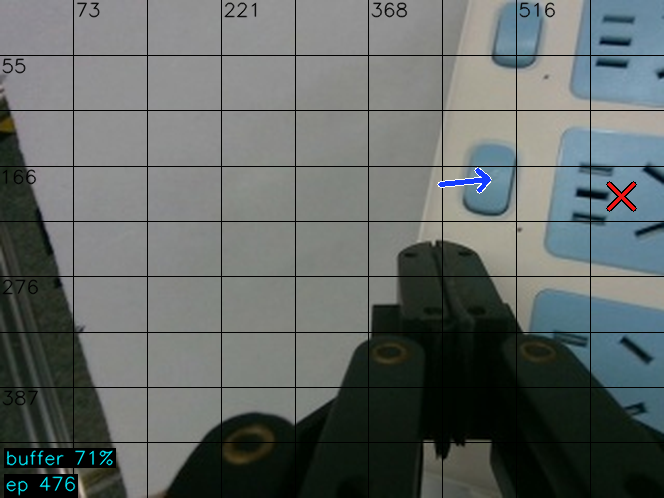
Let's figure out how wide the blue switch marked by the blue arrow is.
~12 millimetres.

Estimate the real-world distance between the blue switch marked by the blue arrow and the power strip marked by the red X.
~32 millimetres.

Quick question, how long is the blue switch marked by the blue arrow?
~18 millimetres.

